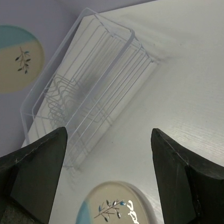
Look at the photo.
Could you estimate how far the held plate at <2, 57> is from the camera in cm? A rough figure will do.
54cm
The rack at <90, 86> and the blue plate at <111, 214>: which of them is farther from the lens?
The rack
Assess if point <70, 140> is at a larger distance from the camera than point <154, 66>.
Yes
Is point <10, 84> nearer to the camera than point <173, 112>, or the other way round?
Point <173, 112>
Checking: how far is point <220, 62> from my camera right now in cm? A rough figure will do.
38cm
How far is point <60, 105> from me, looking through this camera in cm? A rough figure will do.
76cm
